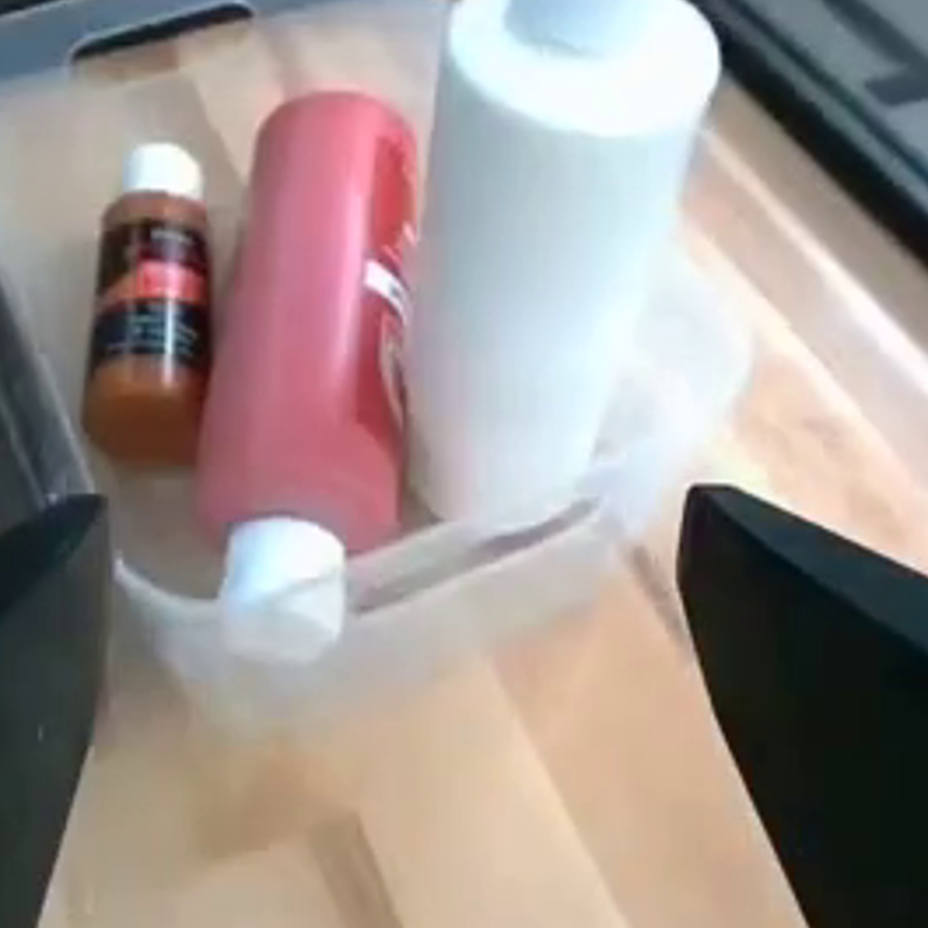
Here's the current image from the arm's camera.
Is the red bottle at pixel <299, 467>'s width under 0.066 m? Yes.
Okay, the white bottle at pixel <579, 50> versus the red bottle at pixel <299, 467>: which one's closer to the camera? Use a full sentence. Checking the white bottle at pixel <579, 50> against the red bottle at pixel <299, 467>, the one with less depth is the white bottle.
